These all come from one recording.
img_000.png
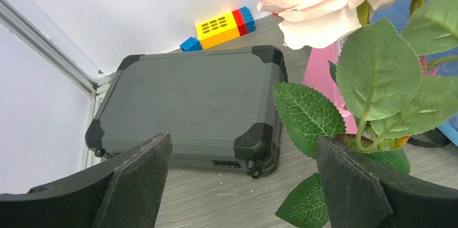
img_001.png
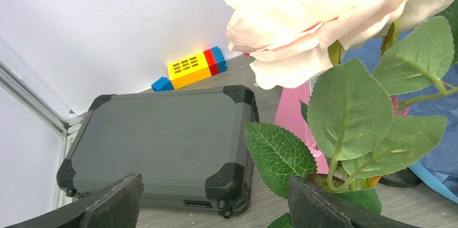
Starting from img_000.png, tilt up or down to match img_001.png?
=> up
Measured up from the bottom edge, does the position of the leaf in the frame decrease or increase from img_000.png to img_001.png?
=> decrease
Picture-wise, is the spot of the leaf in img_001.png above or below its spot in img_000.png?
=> below
